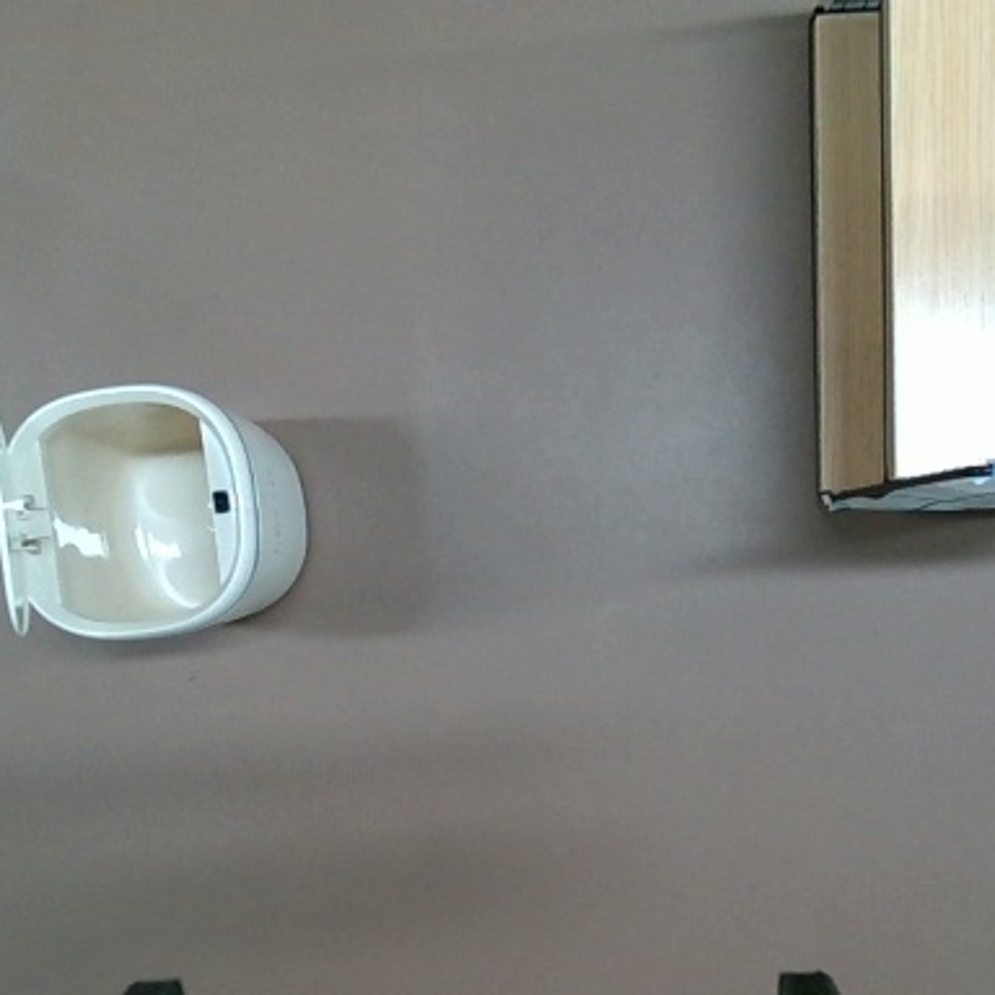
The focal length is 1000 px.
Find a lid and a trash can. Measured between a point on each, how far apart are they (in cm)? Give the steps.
Lid: pixel (6, 493), depth ~ 51.3 cm
Trash can: pixel (148, 506), depth ~ 57.5 cm
Offset across the image ~ 4.9 cm
Depth offset = 57.5 - 51.3 = 6.2 cm
Total distance = sqrt(offset across the image**2 + depth offset**2) = sqrt(4.9**2 + 6.2**2) = 7.9 cm
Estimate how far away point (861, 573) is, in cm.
64.0
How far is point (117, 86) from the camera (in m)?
0.63
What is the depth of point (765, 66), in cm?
61.6
